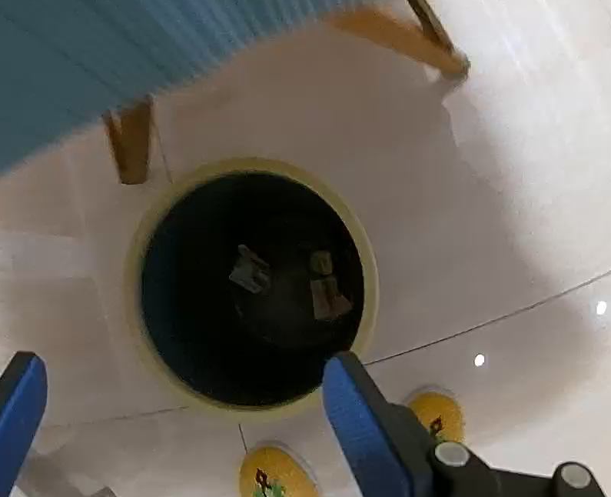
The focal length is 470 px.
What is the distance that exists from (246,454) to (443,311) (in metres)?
0.35

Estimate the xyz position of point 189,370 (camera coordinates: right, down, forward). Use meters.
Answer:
(-0.112, 0.122, 0.447)

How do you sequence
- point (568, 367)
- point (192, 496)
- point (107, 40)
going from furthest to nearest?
point (192, 496) > point (568, 367) > point (107, 40)

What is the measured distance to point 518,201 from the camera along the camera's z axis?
0.61m

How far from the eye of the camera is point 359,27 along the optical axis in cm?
40.9

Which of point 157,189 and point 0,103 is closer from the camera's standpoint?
point 0,103

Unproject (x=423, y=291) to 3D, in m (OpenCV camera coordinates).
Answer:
(0.165, 0.059, 0.631)

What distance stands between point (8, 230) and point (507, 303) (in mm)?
855

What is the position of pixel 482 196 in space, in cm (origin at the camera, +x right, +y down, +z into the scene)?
(25.0, -6.8, 62.2)

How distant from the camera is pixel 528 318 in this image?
607 mm

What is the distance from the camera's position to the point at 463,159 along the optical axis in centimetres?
62.7

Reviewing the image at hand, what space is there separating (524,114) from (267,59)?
1.293 feet

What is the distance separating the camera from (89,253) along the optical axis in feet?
2.36

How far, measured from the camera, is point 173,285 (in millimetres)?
499

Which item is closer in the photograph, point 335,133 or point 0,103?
point 0,103

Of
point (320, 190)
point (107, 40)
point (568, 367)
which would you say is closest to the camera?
point (107, 40)

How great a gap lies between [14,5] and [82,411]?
785mm

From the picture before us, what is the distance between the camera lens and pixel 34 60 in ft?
0.32

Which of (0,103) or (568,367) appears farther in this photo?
(568,367)

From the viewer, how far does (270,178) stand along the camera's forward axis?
46.9 centimetres

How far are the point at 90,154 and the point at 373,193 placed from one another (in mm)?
471

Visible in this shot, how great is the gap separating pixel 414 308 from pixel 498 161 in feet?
0.77

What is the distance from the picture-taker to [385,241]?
0.64 meters
